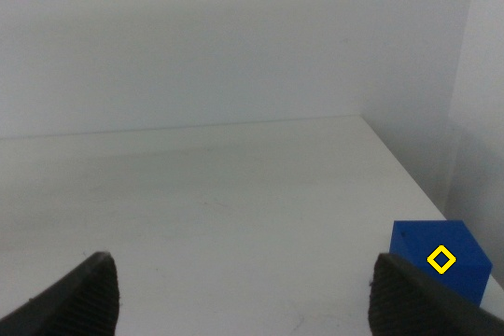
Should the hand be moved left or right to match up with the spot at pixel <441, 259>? Relative to the gripper, the spot at pixel <441, 259> is on the right.
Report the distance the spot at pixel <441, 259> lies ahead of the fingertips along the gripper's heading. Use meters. The forward offset of the spot at pixel <441, 259> from the gripper's fingertips along the gripper's axis is 0.143 meters.
